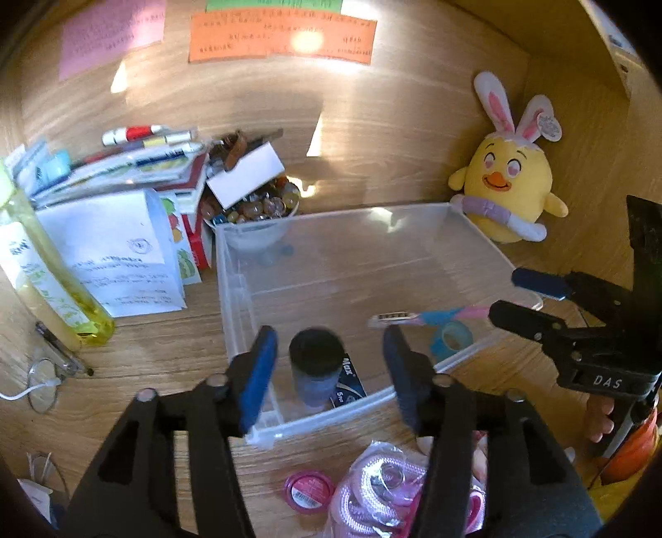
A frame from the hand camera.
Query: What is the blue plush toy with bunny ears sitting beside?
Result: The plush toy is yellow, not blue; it's beside the clear box.
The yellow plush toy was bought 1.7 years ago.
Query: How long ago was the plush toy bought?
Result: 1.7 years ago
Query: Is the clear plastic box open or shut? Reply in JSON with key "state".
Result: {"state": "open"}
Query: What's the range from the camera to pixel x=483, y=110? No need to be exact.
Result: 31 centimetres
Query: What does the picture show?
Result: Black grippers reach over a wooden surface holding a clear plastic box with a few items in it, surrounded by a yellow plush toy, papers, pens, a bottle and a bag of purple cord.
